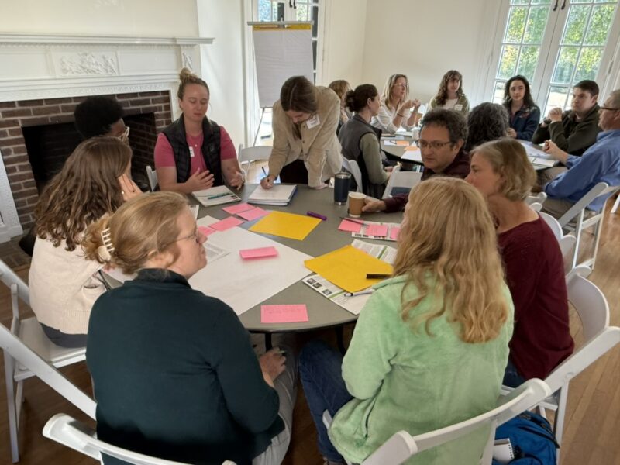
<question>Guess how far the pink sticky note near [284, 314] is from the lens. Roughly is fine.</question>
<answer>1.5 meters</answer>
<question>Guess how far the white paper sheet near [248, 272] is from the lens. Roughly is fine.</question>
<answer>1.7 meters</answer>
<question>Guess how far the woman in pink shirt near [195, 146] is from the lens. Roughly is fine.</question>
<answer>2.5 meters</answer>
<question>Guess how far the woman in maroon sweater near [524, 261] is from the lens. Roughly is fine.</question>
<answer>1.5 meters</answer>
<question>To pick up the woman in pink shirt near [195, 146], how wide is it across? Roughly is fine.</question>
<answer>0.4 meters</answer>
